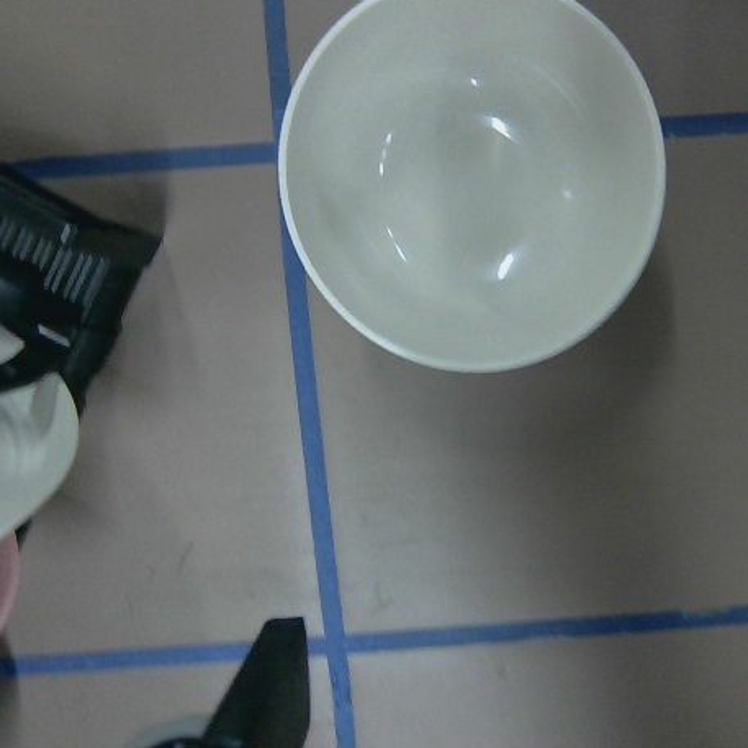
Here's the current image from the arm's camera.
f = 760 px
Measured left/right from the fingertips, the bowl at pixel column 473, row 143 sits 1.5 cm left.
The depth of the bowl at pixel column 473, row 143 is 35.6 cm.
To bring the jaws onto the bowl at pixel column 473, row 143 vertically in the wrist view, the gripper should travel 13.5 cm up.
